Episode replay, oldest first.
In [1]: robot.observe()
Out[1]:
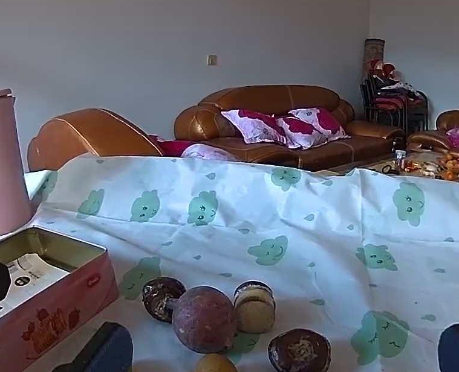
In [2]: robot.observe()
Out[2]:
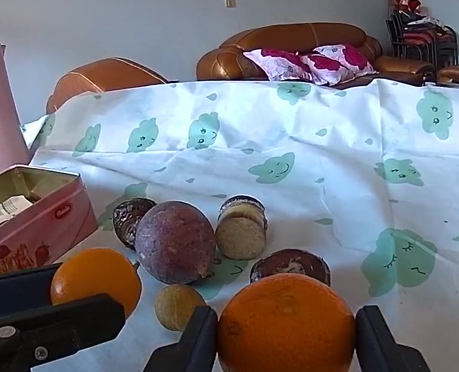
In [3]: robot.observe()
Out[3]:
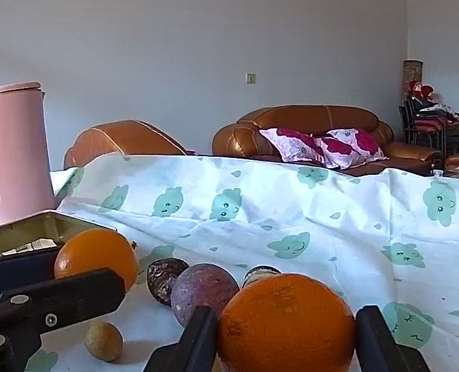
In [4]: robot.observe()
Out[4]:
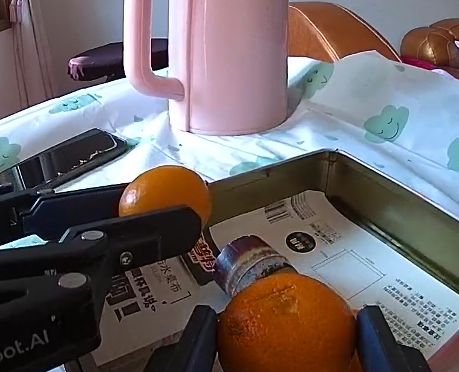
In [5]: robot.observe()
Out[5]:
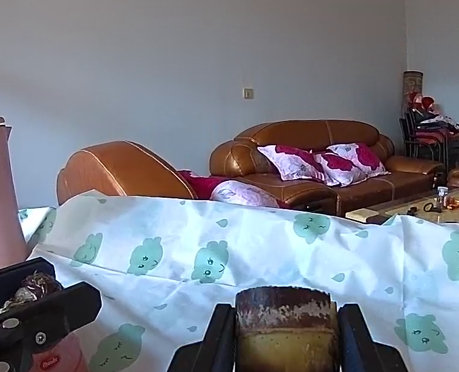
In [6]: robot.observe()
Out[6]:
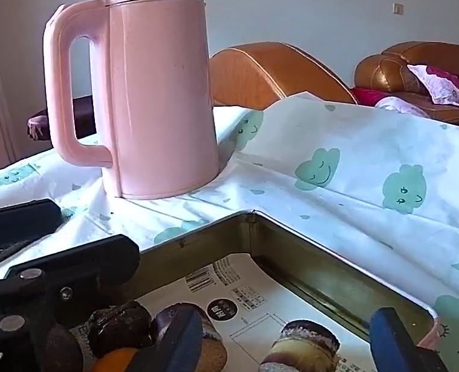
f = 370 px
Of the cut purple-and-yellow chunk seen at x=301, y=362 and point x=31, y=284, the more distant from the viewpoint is the cut purple-and-yellow chunk seen at x=301, y=362.
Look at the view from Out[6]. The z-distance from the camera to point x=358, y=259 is 25.0 centimeters.
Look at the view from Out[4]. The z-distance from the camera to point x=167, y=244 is 12.8 centimeters.
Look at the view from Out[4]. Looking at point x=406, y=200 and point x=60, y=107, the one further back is point x=60, y=107.
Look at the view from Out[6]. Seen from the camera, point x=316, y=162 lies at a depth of 39.6 centimeters.
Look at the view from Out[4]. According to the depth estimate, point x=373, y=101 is 39.4 centimeters from the camera.
